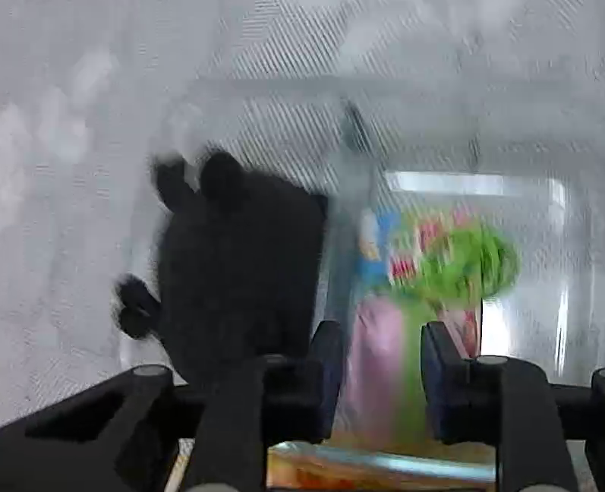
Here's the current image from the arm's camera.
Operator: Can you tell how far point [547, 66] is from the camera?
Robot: 9.4 in
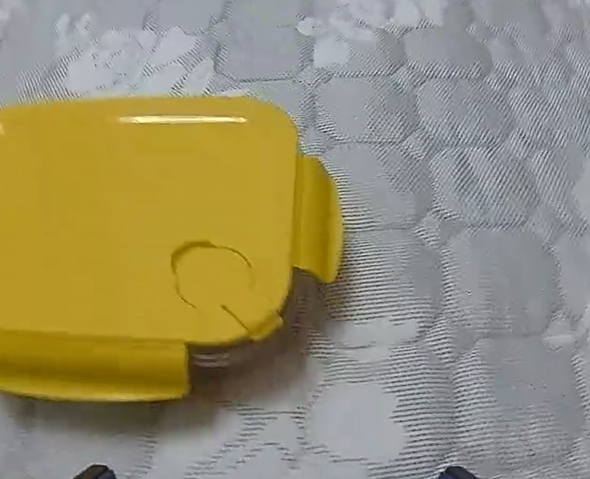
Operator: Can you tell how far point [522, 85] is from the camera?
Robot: 16.6 in
